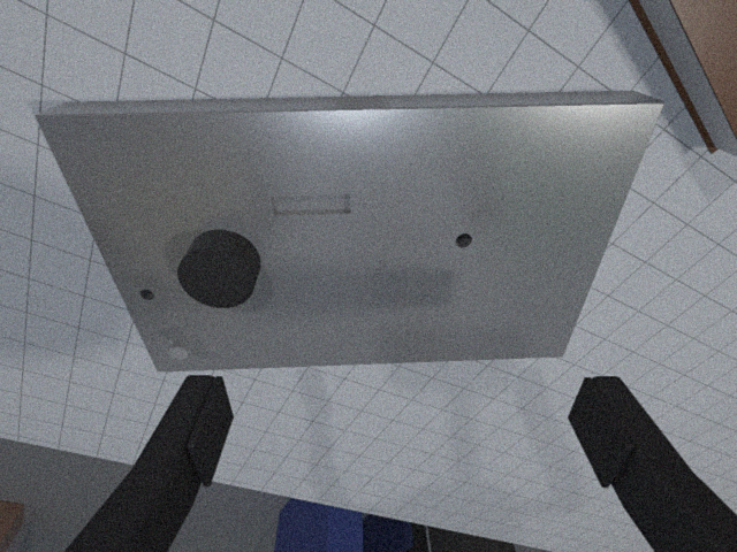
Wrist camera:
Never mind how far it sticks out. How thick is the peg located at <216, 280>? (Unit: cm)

3

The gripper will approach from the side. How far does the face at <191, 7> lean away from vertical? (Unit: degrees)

90

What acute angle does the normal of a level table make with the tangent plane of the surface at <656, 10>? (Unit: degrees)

0

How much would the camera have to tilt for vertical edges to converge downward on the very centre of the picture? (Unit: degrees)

36

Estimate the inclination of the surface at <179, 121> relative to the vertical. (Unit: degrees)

90

